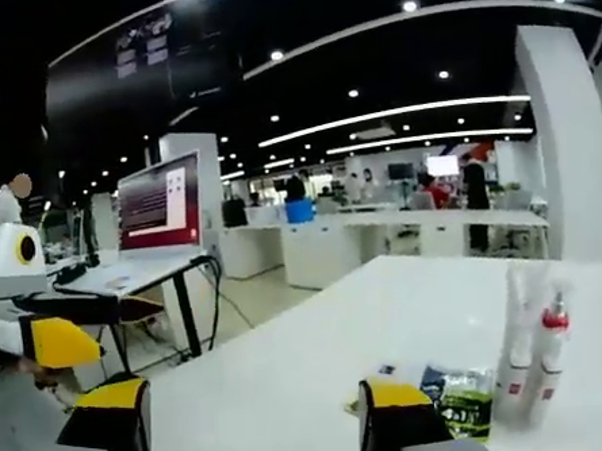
Comparing the point at x=268, y=393 with the point at x=80, y=49, the object at greater depth is the point at x=80, y=49.
The depth of the point at x=342, y=350 is 49.0 cm.
Between the point at x=133, y=205 and the point at x=290, y=301, the one more in the foreground is the point at x=133, y=205.
The distance from the camera to the point at x=363, y=296 is 76.9 cm.
The camera is separated from the point at x=301, y=339 by 55.0 cm.
